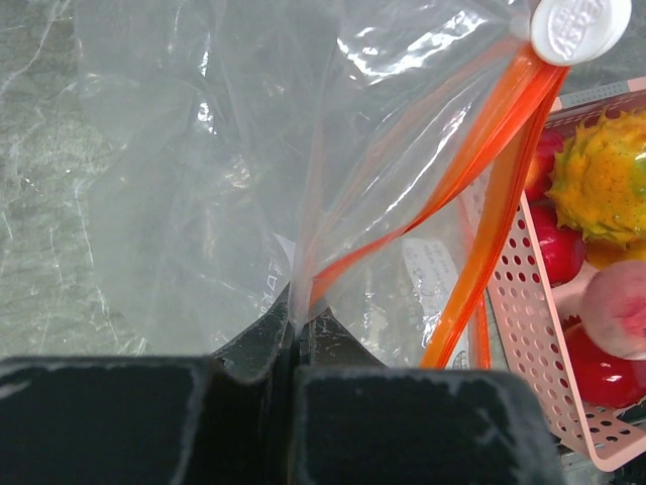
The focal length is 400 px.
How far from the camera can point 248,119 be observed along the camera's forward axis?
0.33m

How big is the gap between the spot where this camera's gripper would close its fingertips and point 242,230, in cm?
18.6

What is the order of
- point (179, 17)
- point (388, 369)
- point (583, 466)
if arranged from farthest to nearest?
point (583, 466) → point (179, 17) → point (388, 369)

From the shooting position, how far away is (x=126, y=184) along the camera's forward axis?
300 mm

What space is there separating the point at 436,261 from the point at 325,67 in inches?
7.55

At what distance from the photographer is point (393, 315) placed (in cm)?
33.7

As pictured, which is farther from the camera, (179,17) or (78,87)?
(179,17)

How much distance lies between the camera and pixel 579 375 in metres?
0.35

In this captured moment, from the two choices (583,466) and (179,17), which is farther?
(583,466)

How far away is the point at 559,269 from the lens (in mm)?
327

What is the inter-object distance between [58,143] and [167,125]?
78 mm

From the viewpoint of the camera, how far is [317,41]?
1.089ft

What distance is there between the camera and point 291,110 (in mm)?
331

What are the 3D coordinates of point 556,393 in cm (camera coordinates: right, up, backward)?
(19.4, -12.3, -32.4)

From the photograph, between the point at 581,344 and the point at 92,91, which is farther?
the point at 581,344

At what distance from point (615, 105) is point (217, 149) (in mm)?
367

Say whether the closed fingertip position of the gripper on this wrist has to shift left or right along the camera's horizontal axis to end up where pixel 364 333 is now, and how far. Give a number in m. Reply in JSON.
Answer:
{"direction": "right", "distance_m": 0.035}

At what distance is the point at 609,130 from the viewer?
0.26 metres

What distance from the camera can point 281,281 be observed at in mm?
323

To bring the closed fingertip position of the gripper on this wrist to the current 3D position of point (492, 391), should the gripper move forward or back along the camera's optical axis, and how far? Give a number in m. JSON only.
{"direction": "back", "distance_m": 0.116}

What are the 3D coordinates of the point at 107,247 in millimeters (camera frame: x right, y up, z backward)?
(-160, -1, -294)

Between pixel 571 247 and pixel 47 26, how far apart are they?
0.44m

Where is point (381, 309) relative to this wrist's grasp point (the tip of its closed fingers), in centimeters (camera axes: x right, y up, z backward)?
(4.9, -3.6, -19.0)

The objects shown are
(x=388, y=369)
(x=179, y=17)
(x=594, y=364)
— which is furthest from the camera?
(x=594, y=364)

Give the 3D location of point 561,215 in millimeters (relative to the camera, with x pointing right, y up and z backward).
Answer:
(189, 23, -309)

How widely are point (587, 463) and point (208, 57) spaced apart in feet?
1.76

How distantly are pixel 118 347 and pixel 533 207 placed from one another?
34.8 centimetres
